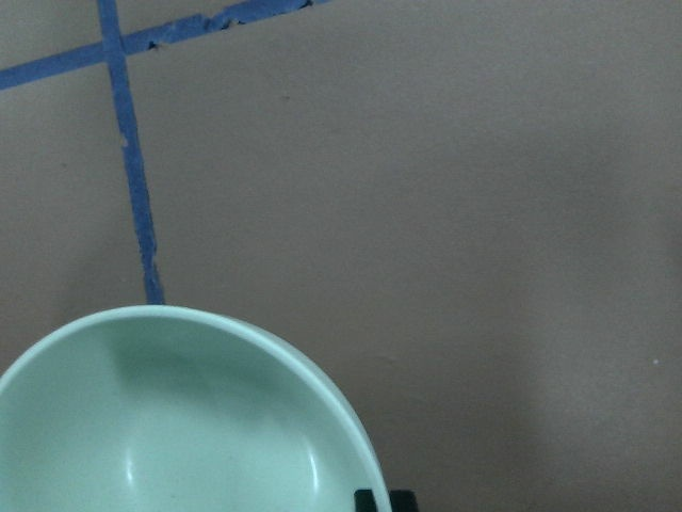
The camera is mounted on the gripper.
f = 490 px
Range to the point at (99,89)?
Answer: 23.9 cm.
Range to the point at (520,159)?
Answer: 20.5 cm.
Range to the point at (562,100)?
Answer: 20.1 cm.
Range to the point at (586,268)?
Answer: 20.2 cm.
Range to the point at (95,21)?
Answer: 23.8 cm.
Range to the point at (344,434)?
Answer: 17.7 cm.
